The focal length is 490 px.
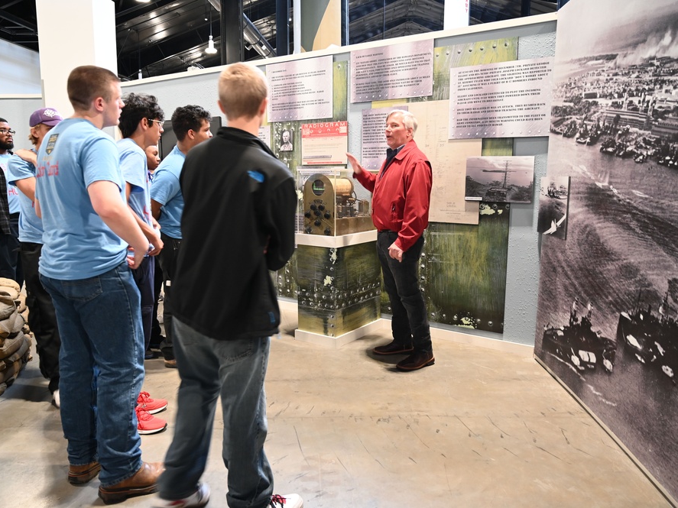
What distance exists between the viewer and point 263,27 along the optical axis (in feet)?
47.3

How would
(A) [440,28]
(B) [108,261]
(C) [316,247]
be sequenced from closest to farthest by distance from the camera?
(B) [108,261], (C) [316,247], (A) [440,28]

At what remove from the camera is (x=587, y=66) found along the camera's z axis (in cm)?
294

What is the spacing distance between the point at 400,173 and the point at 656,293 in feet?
5.57

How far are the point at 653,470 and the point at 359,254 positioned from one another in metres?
2.54

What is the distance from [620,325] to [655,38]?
1.40 metres

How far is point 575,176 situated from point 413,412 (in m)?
1.77

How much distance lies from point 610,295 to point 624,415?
0.61m

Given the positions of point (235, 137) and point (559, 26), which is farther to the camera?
point (559, 26)

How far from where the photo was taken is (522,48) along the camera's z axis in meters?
3.64

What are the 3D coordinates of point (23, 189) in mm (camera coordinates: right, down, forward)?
(-1730, -356, 2678)

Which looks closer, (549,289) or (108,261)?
(108,261)

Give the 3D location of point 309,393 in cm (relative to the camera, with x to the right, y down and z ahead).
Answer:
(-19, 90, 314)

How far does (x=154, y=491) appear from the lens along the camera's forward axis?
210 centimetres

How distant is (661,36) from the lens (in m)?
2.24

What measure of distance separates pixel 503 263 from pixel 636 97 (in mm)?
1684

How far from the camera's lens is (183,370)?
1.62 meters

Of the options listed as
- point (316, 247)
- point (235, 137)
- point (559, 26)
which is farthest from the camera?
point (316, 247)

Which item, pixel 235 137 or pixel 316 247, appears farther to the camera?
pixel 316 247

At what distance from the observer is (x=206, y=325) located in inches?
59.1

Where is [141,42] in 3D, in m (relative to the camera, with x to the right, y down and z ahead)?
(-5.26, -5.62, 12.99)

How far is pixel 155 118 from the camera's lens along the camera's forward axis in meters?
2.76

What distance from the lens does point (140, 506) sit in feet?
6.62
